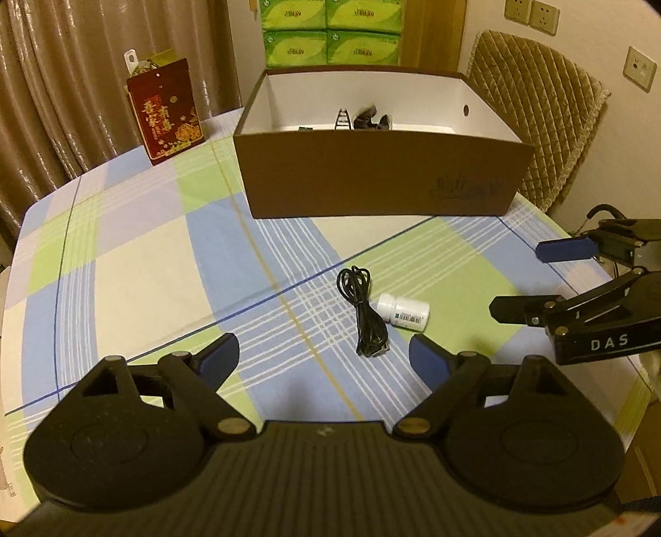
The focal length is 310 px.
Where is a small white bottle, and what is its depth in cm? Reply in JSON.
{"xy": [404, 310], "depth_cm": 26.3}
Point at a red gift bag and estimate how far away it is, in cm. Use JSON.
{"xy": [165, 111], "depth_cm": 39.9}
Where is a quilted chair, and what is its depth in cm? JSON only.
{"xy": [537, 123], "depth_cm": 61.6}
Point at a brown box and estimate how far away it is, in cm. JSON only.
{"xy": [380, 181], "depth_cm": 32.5}
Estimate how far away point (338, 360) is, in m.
0.262
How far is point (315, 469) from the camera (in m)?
0.048
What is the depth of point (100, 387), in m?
0.070
